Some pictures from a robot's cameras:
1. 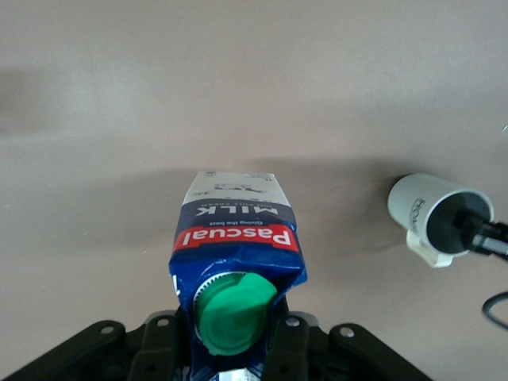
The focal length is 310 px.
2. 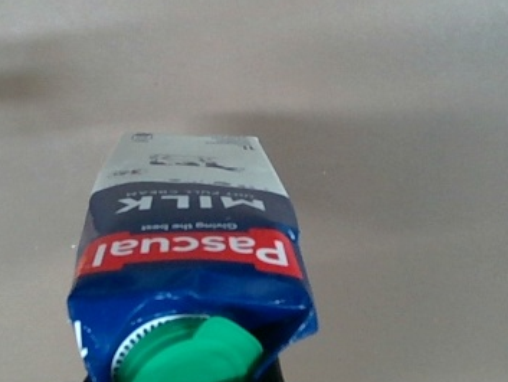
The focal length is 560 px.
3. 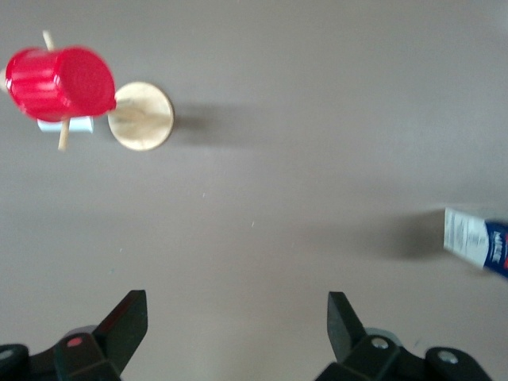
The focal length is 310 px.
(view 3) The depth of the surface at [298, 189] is 57.6 cm.
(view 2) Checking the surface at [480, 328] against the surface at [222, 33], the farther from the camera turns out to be the surface at [480, 328].
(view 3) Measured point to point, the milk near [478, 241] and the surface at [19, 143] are 84.3 cm apart.
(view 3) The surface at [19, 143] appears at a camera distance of 60.8 cm.
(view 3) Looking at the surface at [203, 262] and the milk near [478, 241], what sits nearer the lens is the milk near [478, 241].
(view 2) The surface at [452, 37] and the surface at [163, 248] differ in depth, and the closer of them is the surface at [163, 248].
